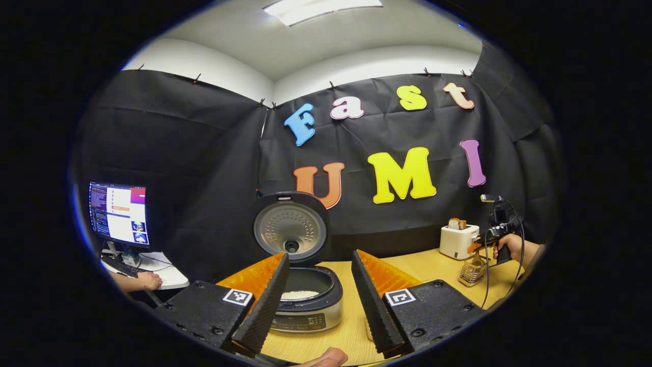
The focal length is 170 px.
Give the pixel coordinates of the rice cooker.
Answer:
(305, 311)

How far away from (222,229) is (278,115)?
3.278 feet

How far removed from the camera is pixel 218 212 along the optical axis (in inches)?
31.37

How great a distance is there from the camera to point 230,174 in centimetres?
89.4

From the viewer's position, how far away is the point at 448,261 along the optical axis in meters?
0.444

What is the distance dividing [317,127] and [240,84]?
3.984 feet

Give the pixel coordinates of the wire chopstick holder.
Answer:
[471,274]

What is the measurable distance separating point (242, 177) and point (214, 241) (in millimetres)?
499

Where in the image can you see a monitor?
(119,214)

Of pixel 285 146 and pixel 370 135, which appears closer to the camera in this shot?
pixel 370 135

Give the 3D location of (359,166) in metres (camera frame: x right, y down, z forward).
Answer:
(0.179, -0.102, 0.804)

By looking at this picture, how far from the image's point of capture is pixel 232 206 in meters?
0.868

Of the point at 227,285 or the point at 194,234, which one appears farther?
the point at 194,234

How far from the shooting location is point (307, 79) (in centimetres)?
139.6

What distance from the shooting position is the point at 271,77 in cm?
160.7

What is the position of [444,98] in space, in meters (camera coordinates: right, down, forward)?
(0.707, -0.578, 0.613)

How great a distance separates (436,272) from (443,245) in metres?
0.183

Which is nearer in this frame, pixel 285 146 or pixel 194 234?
pixel 194 234

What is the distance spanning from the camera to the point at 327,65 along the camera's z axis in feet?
4.378

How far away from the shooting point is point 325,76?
130.1 centimetres
